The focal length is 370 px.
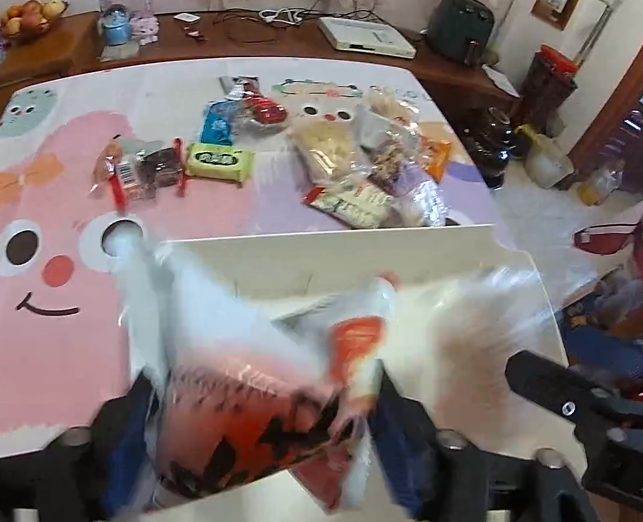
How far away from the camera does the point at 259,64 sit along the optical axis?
0.49m

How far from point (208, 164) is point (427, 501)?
0.35 m

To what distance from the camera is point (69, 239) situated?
291 mm

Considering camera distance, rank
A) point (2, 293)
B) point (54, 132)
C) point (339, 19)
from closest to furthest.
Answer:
point (2, 293) → point (54, 132) → point (339, 19)

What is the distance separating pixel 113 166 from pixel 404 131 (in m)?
0.33

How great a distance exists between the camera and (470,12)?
114.2cm

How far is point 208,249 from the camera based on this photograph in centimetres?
23.2

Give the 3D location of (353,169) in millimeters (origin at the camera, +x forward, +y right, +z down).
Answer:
(371, 34, -94)

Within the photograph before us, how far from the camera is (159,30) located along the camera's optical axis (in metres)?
1.04

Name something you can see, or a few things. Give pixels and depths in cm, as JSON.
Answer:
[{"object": "red packet", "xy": [261, 424], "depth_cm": 8.8}]

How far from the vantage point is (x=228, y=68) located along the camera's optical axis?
472mm

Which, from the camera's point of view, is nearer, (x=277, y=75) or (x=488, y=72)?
(x=277, y=75)

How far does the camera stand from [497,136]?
124.8 centimetres

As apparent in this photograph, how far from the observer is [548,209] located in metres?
1.59

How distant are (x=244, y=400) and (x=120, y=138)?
1.289ft

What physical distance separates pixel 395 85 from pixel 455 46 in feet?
3.49

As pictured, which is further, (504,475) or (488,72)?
(488,72)

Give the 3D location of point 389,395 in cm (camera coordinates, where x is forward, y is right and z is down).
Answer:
(9.8, 2.0, 3.7)
